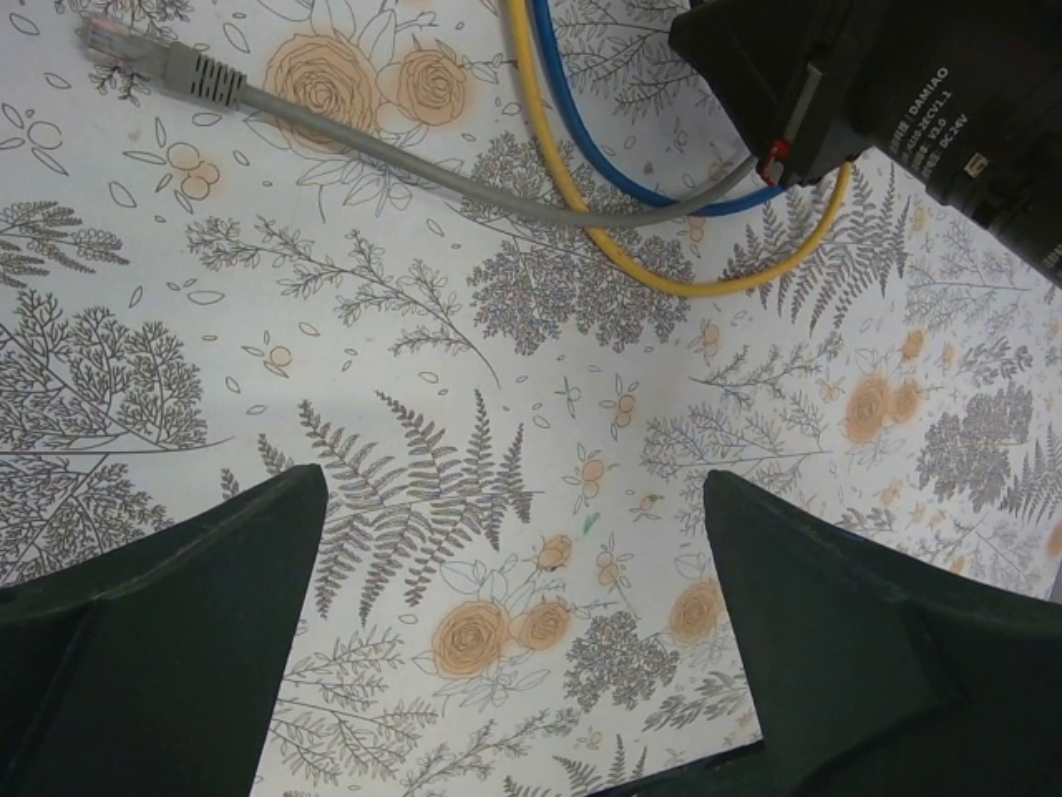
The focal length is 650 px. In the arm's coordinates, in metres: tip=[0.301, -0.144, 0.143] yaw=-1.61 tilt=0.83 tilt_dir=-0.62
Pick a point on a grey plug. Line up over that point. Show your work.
Grey plug: at (141, 50)
Going straight down, the gripper lands at: (353, 392)
Error right in the image ≈ -0.061 m
Error up in the image ≈ 0.113 m
Image right, in the arm's axes = (cos(yaw), sin(yaw)) = (cos(-1.61), sin(-1.61)) = (-0.039, -0.999)
Image up, in the arm's axes = (-sin(yaw), cos(yaw)) = (0.999, -0.039)
Move = error right × image right + error up × image up = -0.061 × (-0.039, -0.999) + 0.113 × (0.999, -0.039) = (0.115, 0.057) m
Goal = tip + move = (0.301, -0.144) + (0.115, 0.057) = (0.416, -0.087) m
Length of the move = √(0.115² + 0.057²) = 0.128 m
Lined up before moving (within 0.02 m)? 0.128 ≥ 0.02, so no
